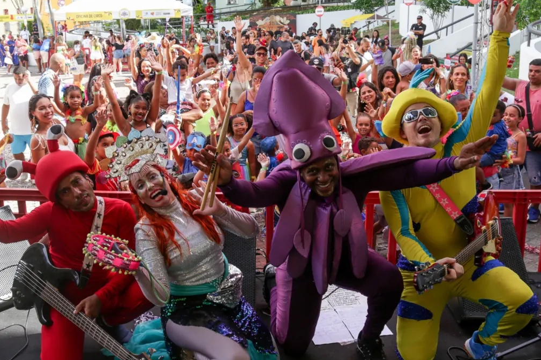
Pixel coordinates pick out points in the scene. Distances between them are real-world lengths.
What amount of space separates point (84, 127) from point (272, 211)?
2.62 m

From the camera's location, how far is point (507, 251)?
4058mm

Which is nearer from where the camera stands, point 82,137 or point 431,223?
point 431,223

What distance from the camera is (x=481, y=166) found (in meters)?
5.37

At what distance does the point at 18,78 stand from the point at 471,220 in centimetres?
668

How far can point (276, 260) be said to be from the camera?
3121 mm

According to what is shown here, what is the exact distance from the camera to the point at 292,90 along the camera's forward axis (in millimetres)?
2970

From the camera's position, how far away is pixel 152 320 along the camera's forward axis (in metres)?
3.85

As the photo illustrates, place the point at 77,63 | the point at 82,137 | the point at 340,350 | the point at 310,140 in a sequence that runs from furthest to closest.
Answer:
the point at 77,63, the point at 82,137, the point at 340,350, the point at 310,140

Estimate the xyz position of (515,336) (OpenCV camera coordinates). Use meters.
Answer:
(1.67, 1.07, 3.76)

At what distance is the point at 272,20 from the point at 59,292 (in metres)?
35.1

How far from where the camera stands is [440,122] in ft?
10.8

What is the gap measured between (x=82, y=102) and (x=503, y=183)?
16.8 feet

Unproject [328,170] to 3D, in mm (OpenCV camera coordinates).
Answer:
(316, -53, 3026)

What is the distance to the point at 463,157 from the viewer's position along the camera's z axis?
9.14 ft

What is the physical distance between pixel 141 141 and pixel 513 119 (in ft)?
13.3

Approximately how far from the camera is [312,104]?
2991mm

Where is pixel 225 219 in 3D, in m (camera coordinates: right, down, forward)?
(-0.26, 0.23, 3.16)

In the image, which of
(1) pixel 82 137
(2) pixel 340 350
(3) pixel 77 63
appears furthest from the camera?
(3) pixel 77 63

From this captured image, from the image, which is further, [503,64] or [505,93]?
[505,93]

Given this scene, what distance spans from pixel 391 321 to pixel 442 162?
1.53 m

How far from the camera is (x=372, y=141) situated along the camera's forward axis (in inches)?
195
